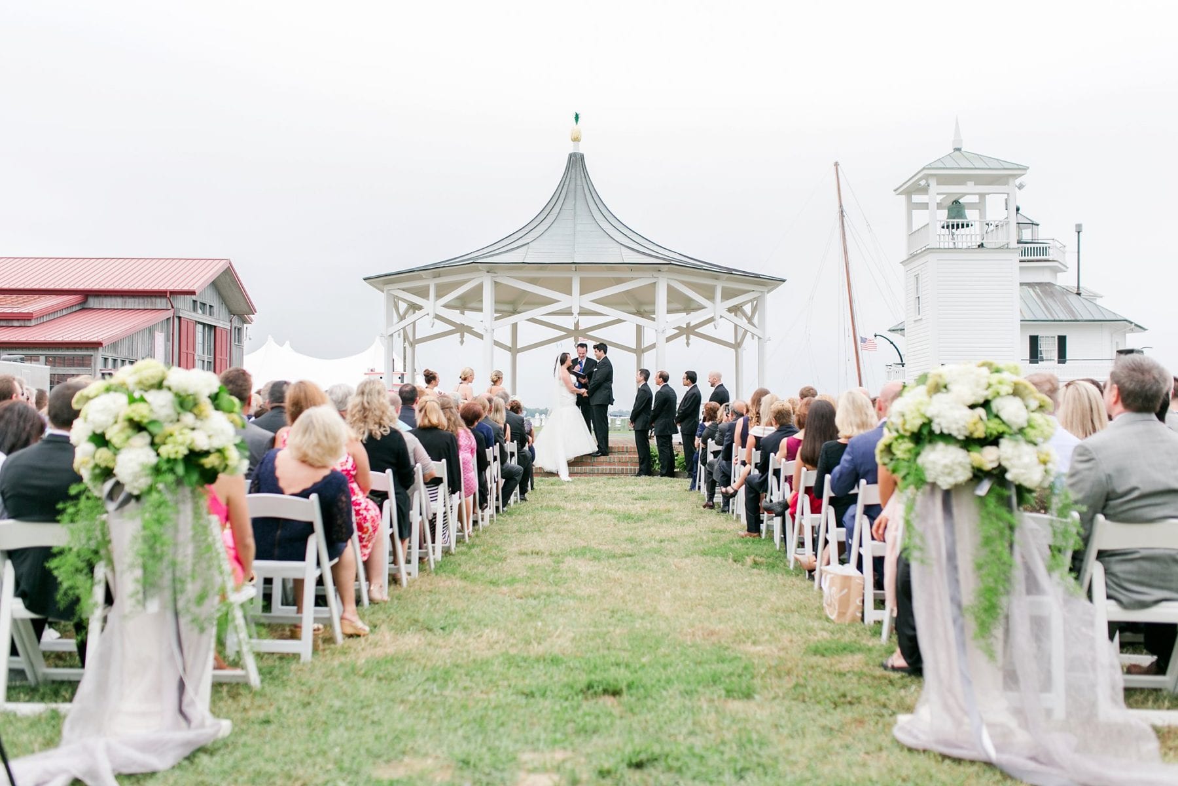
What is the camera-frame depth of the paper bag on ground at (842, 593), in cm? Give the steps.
Edges: (842, 564), (842, 623)
Real size across the view: about 37.4 cm
Size in pixels = 623 - 564 = 59 px
Focal length: about 970 px
Depth = focal length * real size / size in pixels = 970 * 37.4 / 59 = 614.9 cm
